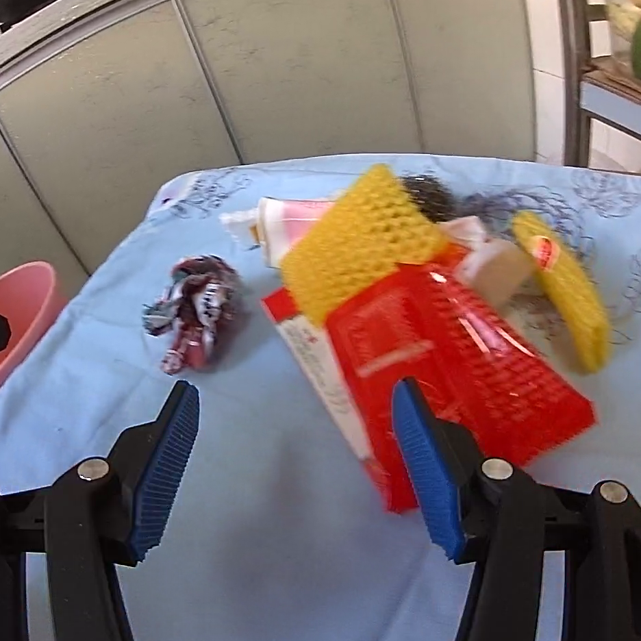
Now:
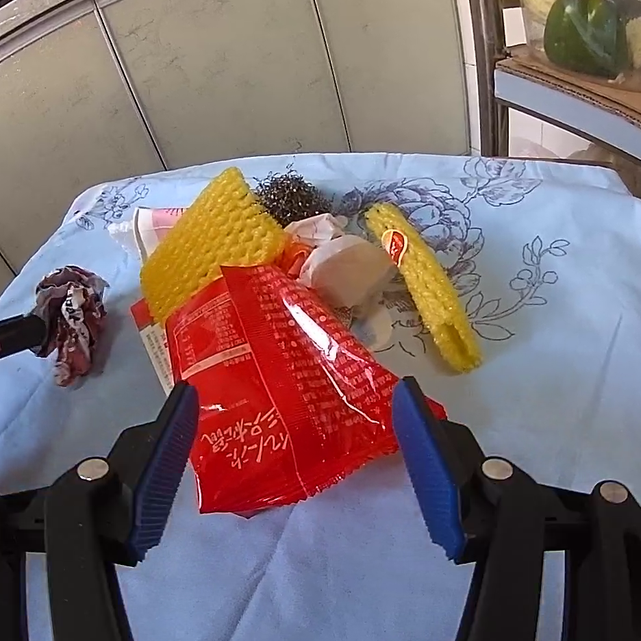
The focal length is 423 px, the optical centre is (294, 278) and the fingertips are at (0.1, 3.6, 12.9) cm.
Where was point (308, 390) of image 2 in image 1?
[484, 387]
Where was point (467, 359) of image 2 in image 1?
[597, 361]
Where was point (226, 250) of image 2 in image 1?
[386, 246]
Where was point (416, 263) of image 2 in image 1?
[565, 269]
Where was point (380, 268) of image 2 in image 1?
[522, 272]
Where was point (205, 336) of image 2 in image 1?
[381, 332]
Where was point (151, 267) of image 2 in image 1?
[295, 260]
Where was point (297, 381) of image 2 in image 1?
[475, 378]
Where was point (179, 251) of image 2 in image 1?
[330, 245]
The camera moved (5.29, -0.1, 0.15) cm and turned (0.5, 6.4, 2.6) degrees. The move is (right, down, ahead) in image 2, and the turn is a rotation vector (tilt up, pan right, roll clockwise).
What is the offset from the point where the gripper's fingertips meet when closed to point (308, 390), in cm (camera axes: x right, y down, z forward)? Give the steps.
Same point in image 1: (484, 387)
Lens distortion: too large to triangulate
Depth: about 14.9 cm
Right of the camera: about 0.5 cm
Down from the camera: about 4.1 cm
From the fingertips = (right, down, depth) - fingertips = (0.5, 4.1, 14.9) - (0.1, 3.6, 12.9) = (0.4, 0.5, 2.0) cm
Would the fingertips close on that exact spot? no
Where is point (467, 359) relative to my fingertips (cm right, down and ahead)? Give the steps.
Same point in image 1: (597, 361)
Lens distortion: too large to triangulate
Depth: about 18.0 cm
Right of the camera: about 7.9 cm
Down from the camera: about 3.7 cm
From the fingertips = (right, down, depth) - fingertips = (7.9, 3.7, 18.0) - (0.1, 3.6, 12.9) = (7.8, 0.1, 5.1) cm
Would the fingertips close on that exact spot? no
